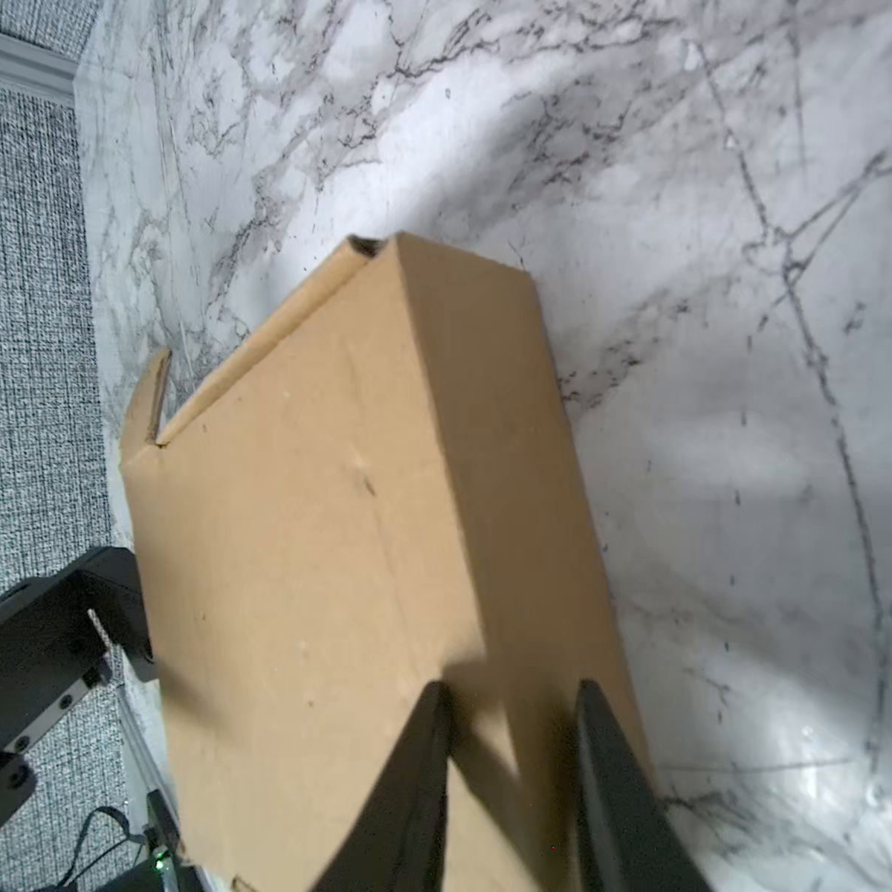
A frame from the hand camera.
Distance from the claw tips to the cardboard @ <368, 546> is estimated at 44 millimetres.
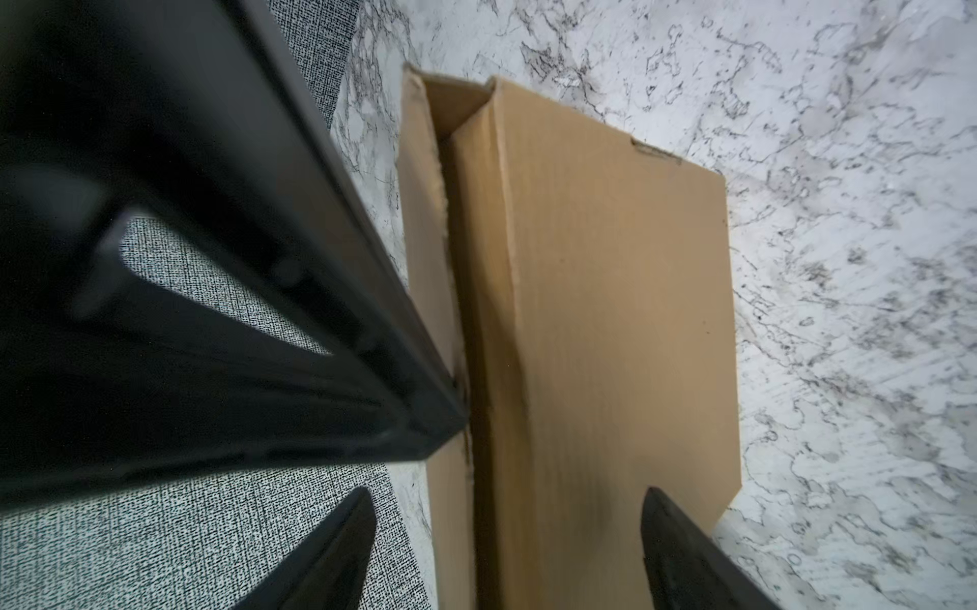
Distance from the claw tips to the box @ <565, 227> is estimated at 73 millimetres.
